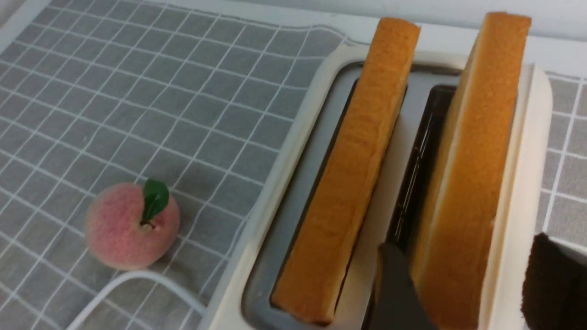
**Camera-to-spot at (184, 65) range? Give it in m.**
0.529

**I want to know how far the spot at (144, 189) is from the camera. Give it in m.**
0.367

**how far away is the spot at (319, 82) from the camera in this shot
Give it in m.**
0.237

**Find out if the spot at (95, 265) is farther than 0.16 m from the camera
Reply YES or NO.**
YES.

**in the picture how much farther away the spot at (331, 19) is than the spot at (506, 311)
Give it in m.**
0.342

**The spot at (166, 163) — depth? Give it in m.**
0.454

